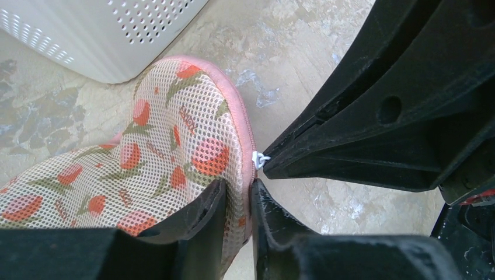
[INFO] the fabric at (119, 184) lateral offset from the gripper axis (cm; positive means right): -11.2
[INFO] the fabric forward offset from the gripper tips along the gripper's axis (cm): 4.1
